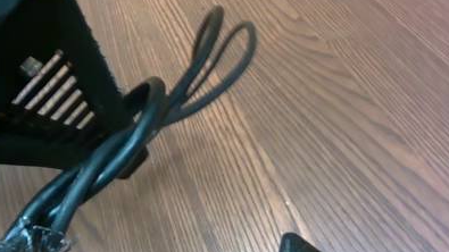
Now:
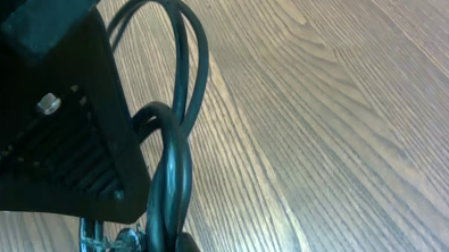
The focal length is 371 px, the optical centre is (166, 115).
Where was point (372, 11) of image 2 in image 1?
[364, 1]
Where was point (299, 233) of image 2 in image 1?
[299, 223]
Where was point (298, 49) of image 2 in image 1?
[292, 43]
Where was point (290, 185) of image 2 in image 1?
[289, 177]
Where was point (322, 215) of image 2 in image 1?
[322, 204]
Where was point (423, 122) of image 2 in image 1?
[420, 106]
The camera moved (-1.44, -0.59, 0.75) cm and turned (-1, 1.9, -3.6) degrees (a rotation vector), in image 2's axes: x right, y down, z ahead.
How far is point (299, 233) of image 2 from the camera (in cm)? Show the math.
Match in image 1: (299, 223)
Lens distortion: small
Corrected for the turn = (299, 223) rotated by (1, -1.9, 3.6) degrees = (278, 222)
Shift in x = 278 - 299 = -21 px
Pixels from centre = 278 - 166 = 112 px
Depth = (focal length * move right - pixels from centre * move ahead) / shift = (371 * (-1.44) - 112 * 0.75) / (-21) = (-534.24 - 84) / (-21) = -618.24 / (-21) = 29.4 cm
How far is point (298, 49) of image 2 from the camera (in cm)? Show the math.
Match in image 1: (292, 43)
Lens distortion: small
Corrected for the turn = (292, 43) rotated by (1, -1.9, 3.6) degrees = (283, 45)
Shift in x = 283 - 298 = -15 px
Pixels from centre = 283 - 166 = 117 px
Depth = (focal length * move right - pixels from centre * move ahead) / shift = (371 * (-1.44) - 117 * 0.75) / (-15) = (-534.24 - 87.75) / (-15) = -621.99 / (-15) = 41.5 cm
